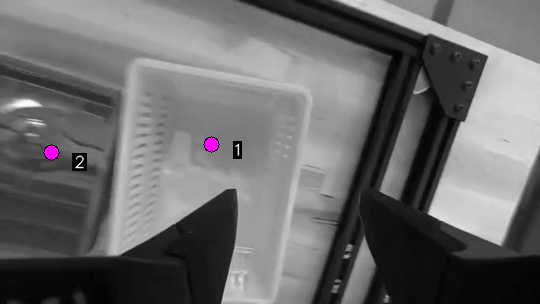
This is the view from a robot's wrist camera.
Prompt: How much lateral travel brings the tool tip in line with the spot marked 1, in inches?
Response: 2.6 in to the left.

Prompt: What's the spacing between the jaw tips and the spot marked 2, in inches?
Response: ~9.2 in.

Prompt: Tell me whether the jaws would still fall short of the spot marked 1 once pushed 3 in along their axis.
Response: Yes.

